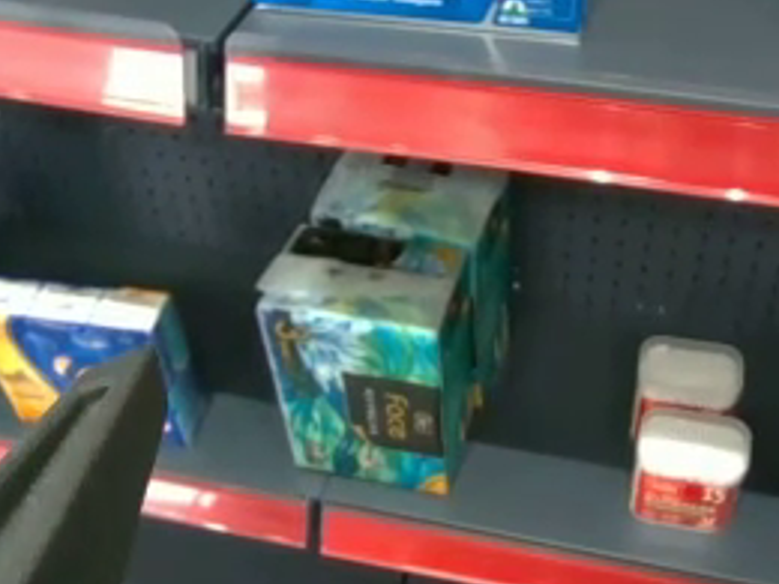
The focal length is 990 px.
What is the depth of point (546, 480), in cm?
80.2
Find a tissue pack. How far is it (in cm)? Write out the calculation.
Pixel: (364, 297)
Edges: (264, 347), (469, 369)
Apparent size = sqrt((469 - 264)^2 + (369 - 347)^2) = 206 px
Physical size: about 14.9 cm
Distance from the camera = focal length * physical size / apparent size = 990 * 14.9 / 206 = 71.6 cm
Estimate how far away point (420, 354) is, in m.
0.672
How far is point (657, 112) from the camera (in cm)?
47.1
